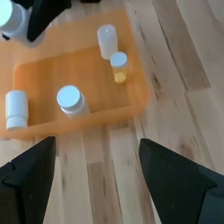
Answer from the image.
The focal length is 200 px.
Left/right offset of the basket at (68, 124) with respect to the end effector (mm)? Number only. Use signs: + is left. +33
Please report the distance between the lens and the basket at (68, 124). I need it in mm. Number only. 324
